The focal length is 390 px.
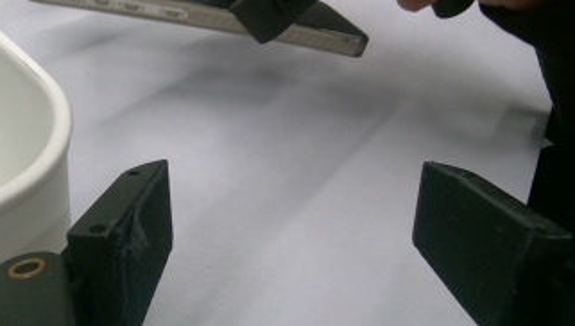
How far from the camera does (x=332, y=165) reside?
0.232 m

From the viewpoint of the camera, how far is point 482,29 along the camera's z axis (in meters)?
0.421

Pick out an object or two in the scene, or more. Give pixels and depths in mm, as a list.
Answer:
- case (188, 2): 175 mm

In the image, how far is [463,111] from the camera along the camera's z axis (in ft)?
1.034

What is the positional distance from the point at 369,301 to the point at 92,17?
0.237 metres

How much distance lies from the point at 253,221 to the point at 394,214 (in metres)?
0.085

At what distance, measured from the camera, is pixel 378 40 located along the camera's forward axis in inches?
13.55

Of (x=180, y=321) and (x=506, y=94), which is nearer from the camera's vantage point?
(x=180, y=321)

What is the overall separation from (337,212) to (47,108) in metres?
0.158

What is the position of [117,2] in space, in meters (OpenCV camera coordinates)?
(-0.074, -0.070, 0.166)

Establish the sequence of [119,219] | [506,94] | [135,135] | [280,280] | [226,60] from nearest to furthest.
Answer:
[119,219]
[280,280]
[135,135]
[226,60]
[506,94]

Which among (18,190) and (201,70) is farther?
(201,70)

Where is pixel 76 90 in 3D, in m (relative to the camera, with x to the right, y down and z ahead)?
(-0.114, -0.039, 0.203)

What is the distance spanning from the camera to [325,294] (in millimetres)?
178

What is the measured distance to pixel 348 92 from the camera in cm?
28.3

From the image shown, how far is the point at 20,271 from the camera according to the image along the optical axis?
6.3cm

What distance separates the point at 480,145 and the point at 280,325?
0.211 meters

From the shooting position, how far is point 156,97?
0.219m
